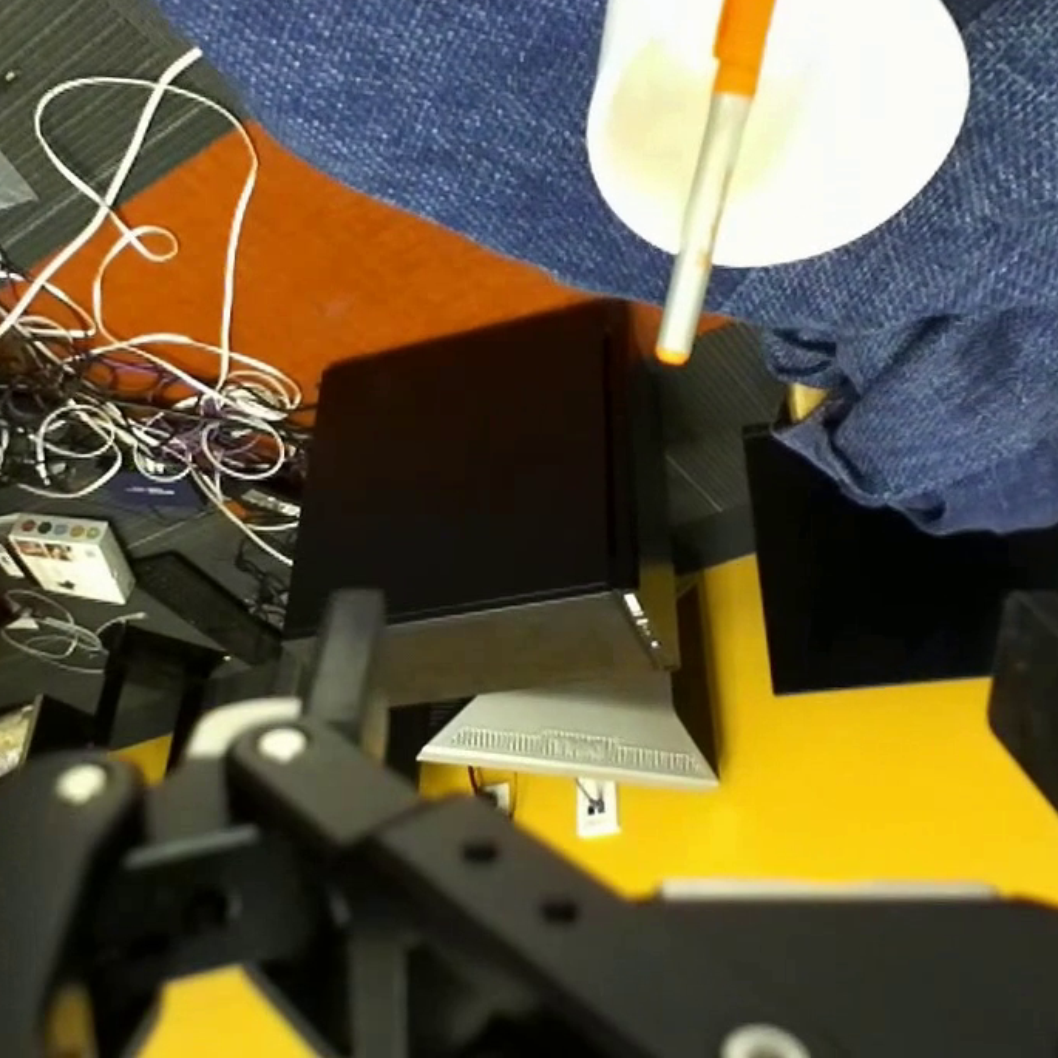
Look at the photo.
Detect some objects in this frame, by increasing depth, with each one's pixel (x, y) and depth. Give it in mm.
1. black computer case: [502, 488], 1370 mm
2. white cable: [56, 617], 2322 mm

